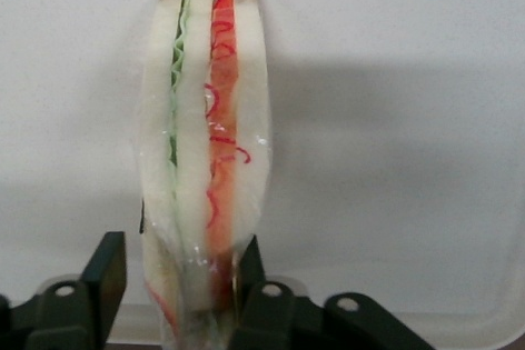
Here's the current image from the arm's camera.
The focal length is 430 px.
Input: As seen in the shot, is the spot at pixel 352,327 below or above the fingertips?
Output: below
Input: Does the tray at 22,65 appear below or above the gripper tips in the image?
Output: above
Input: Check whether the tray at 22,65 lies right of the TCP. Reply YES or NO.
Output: NO
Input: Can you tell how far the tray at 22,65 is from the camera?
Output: approximately 8.6 in
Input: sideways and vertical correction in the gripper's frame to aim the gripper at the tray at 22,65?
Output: left by 3.3 in and up by 2.7 in
